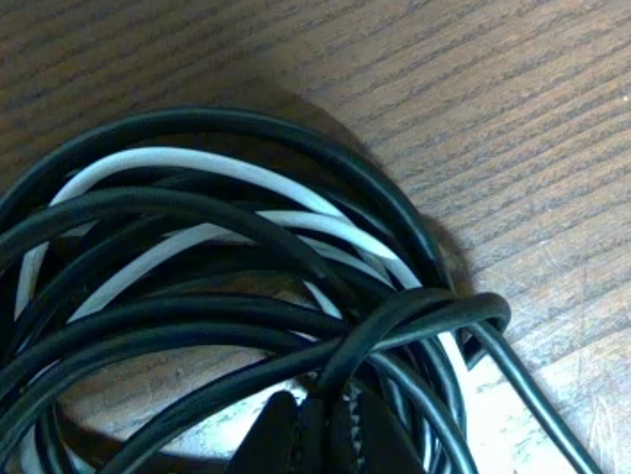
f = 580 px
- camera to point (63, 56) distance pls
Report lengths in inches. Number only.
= 4.3
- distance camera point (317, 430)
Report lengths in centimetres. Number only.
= 8.5
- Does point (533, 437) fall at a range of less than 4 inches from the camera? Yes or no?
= no
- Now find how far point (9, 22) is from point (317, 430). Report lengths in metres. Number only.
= 0.092
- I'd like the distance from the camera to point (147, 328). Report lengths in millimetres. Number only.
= 105
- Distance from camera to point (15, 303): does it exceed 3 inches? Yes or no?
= yes
